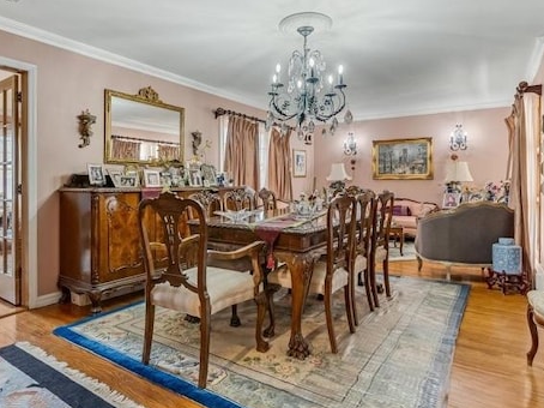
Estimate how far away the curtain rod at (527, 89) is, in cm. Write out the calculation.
Opposite edges: (516, 87), (542, 89)
Actual size ≈ 27.5 cm
Size in pixels = √((542 − 516)² + (89 − 87)²) = 26 px
Focal length ≈ 360 px
Distance = focal length × actual size / size in pixels = 360 × 27.5 / 26 = 380.8 cm
